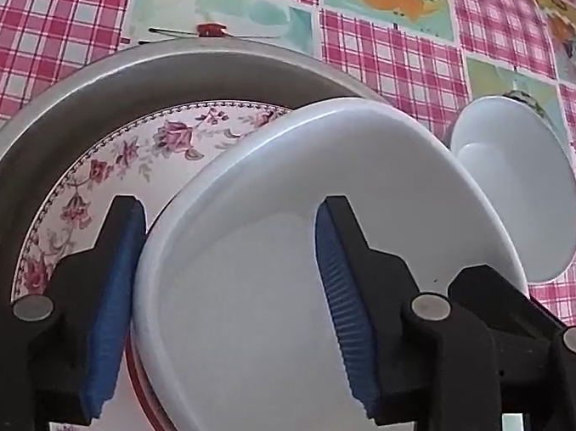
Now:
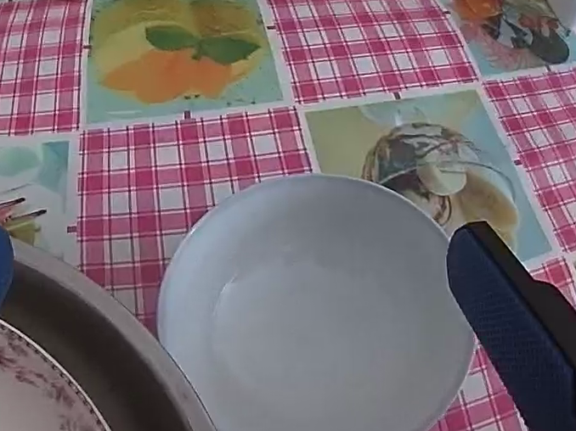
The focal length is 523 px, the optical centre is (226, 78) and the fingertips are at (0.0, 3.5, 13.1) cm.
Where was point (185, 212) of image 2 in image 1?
[397, 98]
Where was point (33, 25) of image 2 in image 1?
out of view
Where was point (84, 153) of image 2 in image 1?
[324, 27]
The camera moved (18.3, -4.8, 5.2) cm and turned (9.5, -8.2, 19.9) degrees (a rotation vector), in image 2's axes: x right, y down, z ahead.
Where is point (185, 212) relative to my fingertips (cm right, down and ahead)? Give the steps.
Match in image 1: (397, 98)
Lens distortion: small
Without the rotation = (397, 98) rotated by (-9.5, 8.2, -19.9) degrees = (497, 110)
Parallax in x = 497 − 185 = 312 px
Pixels from centre = 497 − 226 = 271 px
Depth = (focal length × move right − pixels from centre × move ahead) / parallax = (523 × 18.3 − 271 × 5.2) / 312 = (9570.9 − 1409.2) / 312 = 8161.7 / 312 = 26.2 cm
Right of the camera ≈ -2.1 cm
Down from the camera ≈ 6.9 cm
Offset = (right, down, depth) − fingertips = (-2.1, 6.9, 26.2) − (0.0, 3.5, 13.1) = (-2.1, 3.4, 13.1) cm
Would the fingertips close on that exact spot? no
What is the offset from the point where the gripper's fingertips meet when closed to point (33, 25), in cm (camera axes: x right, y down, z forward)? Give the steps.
Match in image 1: out of view, so can't triangulate
Depth by eye ≈ 34.2 cm
Right of the camera ≈ -13.3 cm
Down from the camera ≈ -3.7 cm
Offset = (right, down, depth) − fingertips = (-13.3, -3.7, 34.2) − (0.0, 3.5, 13.1) = (-13.3, -7.2, 21.1) cm
Would the fingertips close on that exact spot? no
